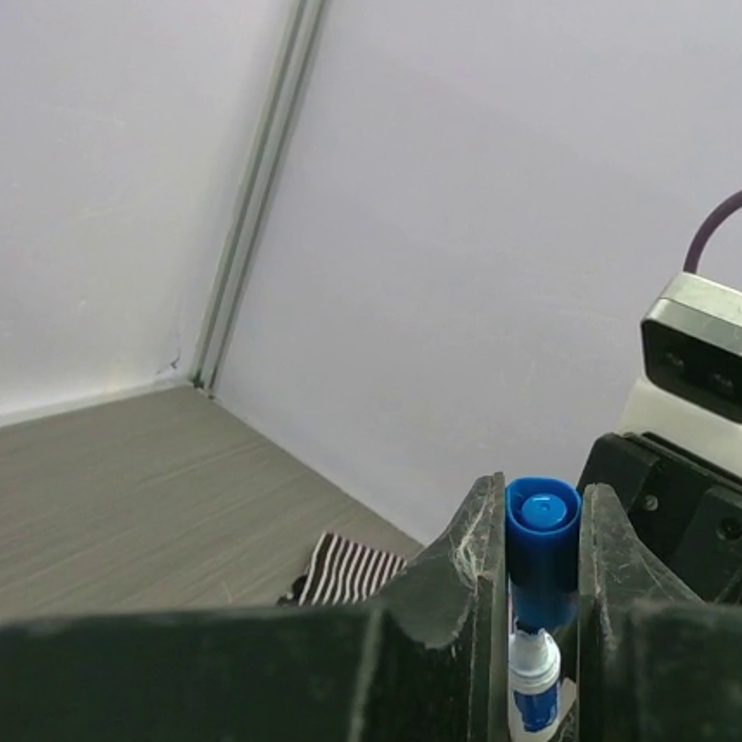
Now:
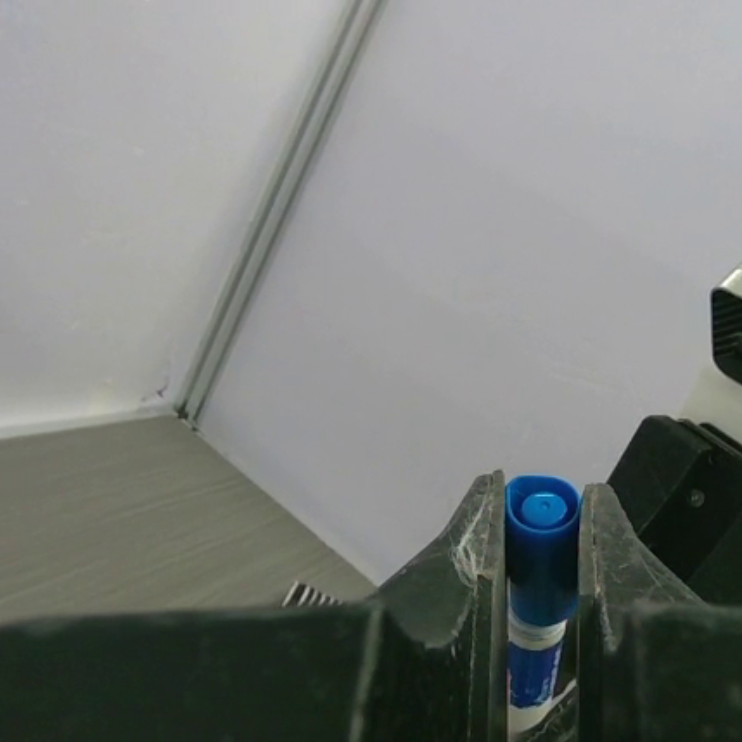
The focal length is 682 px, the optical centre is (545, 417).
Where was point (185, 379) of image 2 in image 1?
[197, 349]
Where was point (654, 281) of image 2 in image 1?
[644, 205]
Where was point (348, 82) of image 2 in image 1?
[319, 31]
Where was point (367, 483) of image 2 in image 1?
[382, 433]
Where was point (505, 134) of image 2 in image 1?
[482, 69]
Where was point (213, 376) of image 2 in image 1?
[223, 343]
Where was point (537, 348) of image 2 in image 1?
[534, 285]
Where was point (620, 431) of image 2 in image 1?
[622, 359]
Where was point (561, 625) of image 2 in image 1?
moved
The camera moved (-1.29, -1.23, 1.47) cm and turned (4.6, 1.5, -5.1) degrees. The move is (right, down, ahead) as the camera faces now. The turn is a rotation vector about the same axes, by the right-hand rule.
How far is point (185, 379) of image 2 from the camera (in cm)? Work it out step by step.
Same point in image 1: (197, 349)
Lens distortion: small
Corrected for the turn = (197, 349) rotated by (-4.6, -1.5, 5.1) degrees = (182, 372)
Disparity in y = 372 − 379 = -7 px, too small to triangulate
Depth by eye ≈ 92.7 cm
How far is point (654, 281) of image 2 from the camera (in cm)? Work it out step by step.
Same point in image 1: (644, 205)
Lens distortion: small
Corrected for the turn = (644, 205) rotated by (-4.6, -1.5, 5.1) degrees = (640, 273)
Disparity in x = 640 − 654 = -14 px
Pixels from centre = 640 − 545 = 95 px
Depth = (focal length × move right − pixels from centre × move ahead) ÷ disparity = (682 × (-1.29) − 95 × 1.47) ÷ (-14) = (-879.78 − 139.65) ÷ (-14) = -1019.43 ÷ (-14) = 72.8 cm
